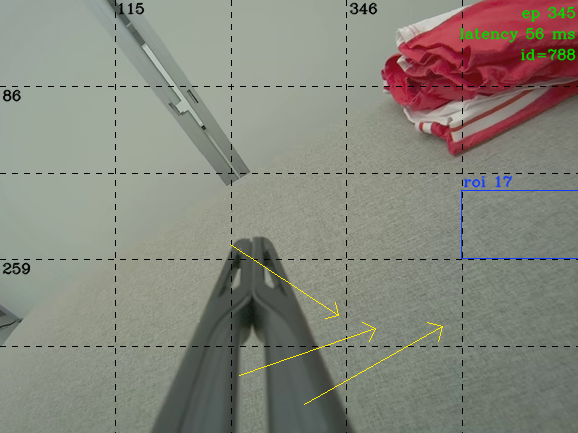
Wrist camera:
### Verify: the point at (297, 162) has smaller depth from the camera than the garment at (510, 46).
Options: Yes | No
No

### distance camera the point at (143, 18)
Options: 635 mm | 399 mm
635 mm

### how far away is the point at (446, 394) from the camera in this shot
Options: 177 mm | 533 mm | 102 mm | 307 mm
177 mm

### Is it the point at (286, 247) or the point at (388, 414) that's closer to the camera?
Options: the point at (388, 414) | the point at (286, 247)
the point at (388, 414)

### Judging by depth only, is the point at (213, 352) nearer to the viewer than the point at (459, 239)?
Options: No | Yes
Yes

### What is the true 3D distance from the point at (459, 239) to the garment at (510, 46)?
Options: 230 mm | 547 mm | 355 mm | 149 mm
149 mm

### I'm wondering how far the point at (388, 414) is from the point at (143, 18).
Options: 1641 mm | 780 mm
780 mm

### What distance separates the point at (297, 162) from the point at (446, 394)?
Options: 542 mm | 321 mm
321 mm

